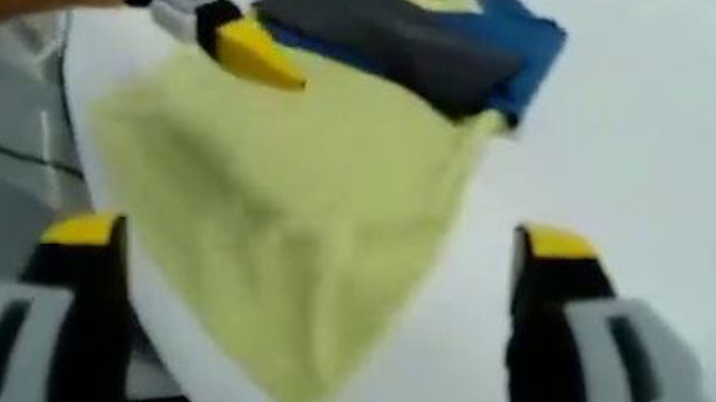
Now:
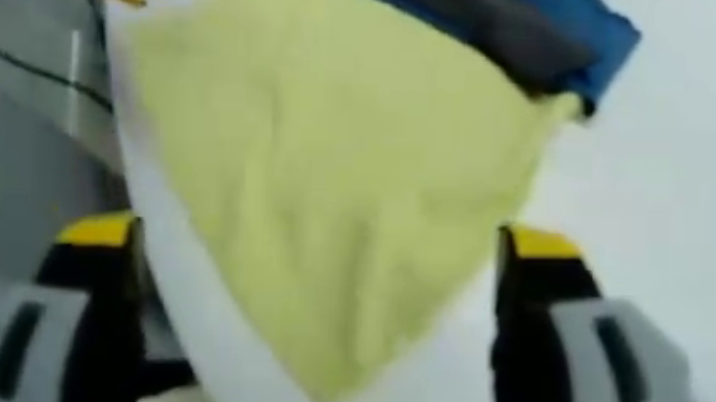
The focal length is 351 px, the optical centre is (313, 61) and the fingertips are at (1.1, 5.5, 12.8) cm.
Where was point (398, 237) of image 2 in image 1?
[342, 267]
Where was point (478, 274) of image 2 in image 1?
[418, 292]
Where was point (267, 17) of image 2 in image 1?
[209, 80]
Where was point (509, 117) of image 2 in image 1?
[433, 144]
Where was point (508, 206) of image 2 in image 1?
[437, 227]
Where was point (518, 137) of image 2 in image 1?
[442, 162]
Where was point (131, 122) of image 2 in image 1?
[101, 186]
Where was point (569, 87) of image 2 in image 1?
[490, 104]
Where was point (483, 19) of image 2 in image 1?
[404, 52]
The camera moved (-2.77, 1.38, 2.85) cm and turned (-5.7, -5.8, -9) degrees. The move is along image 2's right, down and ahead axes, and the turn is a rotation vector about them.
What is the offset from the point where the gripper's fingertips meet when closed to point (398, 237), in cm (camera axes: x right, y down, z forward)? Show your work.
Same point in image 1: (342, 267)
Lens distortion: too large to triangulate
Estimated depth ~ 16.3 cm
Right of the camera ~ 4.4 cm
Down from the camera ~ 9.2 cm
From the fingertips = (right, down, depth) - fingertips = (4.4, 9.2, 16.3) - (1.1, 5.5, 12.8) = (3.3, 3.7, 3.5) cm
Between the fingers? no
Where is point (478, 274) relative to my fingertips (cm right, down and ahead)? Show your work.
Same point in image 1: (418, 292)
Lens distortion: too large to triangulate
Estimated depth ~ 13.9 cm
Right of the camera ~ 8.3 cm
Down from the camera ~ 10.7 cm
From the fingertips = (right, down, depth) - fingertips = (8.3, 10.7, 13.9) - (1.1, 5.5, 12.8) = (7.2, 5.2, 1.1) cm
Between the fingers? no
